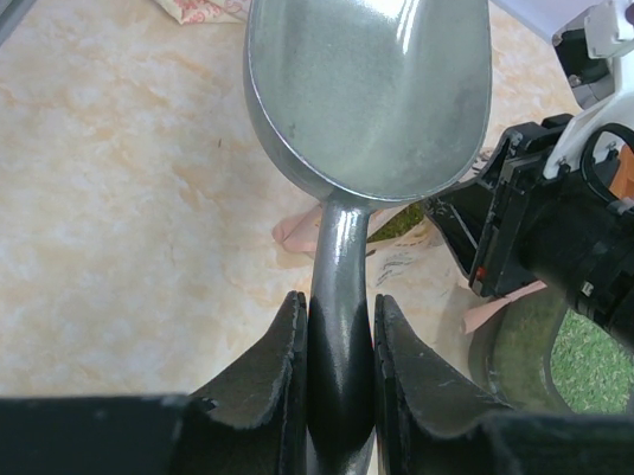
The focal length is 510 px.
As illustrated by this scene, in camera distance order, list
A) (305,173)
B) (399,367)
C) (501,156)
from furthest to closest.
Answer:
1. (501,156)
2. (305,173)
3. (399,367)

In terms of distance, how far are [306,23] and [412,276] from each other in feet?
1.43

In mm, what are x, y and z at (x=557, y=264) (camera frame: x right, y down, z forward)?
(121, 14, 249)

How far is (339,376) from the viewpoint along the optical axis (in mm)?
122

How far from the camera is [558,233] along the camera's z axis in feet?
0.82

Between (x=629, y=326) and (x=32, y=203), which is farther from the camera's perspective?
(x=32, y=203)

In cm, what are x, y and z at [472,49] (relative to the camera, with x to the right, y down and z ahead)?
(5.1, -6.2, 16.6)

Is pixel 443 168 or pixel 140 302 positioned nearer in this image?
pixel 443 168

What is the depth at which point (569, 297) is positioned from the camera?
0.25 metres

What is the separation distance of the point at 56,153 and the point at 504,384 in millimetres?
483

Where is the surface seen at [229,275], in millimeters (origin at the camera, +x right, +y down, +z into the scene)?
(-85, 37, 506)

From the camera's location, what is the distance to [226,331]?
0.49 m

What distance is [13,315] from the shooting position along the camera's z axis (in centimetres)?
44.2

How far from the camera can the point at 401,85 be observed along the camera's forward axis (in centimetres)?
16.9

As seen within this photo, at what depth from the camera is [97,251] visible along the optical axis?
47.3cm

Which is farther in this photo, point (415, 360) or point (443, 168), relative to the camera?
point (443, 168)

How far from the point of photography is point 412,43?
0.566ft

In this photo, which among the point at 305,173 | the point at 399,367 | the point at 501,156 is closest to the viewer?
the point at 399,367

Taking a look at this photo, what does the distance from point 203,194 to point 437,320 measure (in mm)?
288

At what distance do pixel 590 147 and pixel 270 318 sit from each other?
349mm

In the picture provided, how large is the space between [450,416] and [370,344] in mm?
63

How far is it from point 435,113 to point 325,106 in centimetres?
3.6

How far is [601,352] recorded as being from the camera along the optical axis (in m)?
0.62
